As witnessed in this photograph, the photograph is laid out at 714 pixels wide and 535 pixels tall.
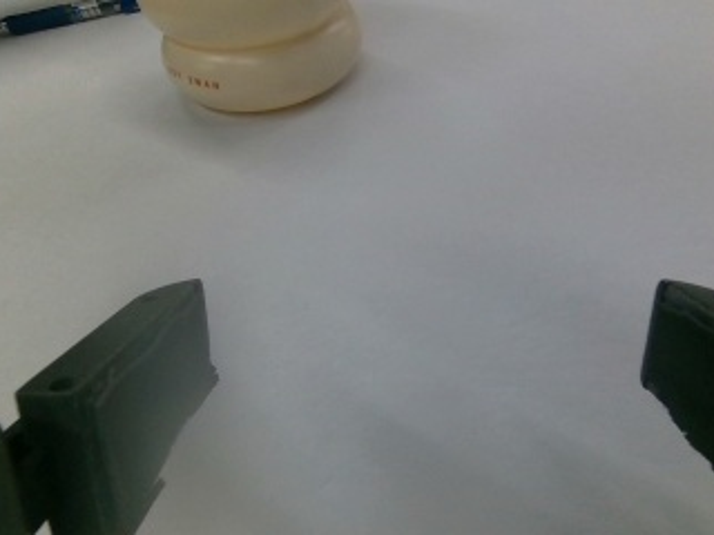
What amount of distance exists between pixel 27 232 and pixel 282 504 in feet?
0.516

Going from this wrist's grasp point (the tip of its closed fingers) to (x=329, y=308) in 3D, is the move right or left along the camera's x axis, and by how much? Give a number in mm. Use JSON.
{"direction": "left", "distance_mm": 23}

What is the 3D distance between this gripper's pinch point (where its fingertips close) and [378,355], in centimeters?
3.8

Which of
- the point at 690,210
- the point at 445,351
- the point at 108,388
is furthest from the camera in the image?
the point at 690,210

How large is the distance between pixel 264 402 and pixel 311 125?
0.140 meters

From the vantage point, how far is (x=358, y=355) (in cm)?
14.4

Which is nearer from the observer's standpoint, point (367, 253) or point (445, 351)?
point (445, 351)

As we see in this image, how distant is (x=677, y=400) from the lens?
82mm

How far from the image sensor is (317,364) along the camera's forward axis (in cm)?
14.4

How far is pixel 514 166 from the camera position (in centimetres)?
19.4

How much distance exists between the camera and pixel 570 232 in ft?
0.546

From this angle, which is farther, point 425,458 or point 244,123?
point 244,123

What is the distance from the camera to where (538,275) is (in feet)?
0.511

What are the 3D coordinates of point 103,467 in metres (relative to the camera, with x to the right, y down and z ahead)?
(-0.032, 0.025, 0.062)

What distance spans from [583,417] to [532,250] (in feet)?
0.198

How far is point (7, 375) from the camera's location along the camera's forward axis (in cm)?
15.5

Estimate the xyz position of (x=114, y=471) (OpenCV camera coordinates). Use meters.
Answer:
(-0.031, 0.026, 0.064)

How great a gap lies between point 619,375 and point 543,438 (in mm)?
30

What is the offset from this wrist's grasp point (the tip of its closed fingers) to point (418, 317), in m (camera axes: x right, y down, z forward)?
(0.005, 0.009, 0.039)

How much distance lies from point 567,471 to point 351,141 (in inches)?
6.18

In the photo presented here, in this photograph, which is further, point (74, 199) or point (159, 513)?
point (74, 199)

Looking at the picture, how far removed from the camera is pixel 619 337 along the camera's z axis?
0.137 metres

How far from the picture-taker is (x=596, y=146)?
0.197 metres

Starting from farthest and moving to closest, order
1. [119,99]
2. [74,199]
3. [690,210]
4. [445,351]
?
[119,99] → [74,199] → [690,210] → [445,351]

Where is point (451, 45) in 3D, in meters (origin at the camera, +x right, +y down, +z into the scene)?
(0.054, -0.125, 0.270)

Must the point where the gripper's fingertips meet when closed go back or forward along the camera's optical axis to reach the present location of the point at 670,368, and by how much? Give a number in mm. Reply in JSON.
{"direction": "back", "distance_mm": 29}

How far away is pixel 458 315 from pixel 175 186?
0.439 ft
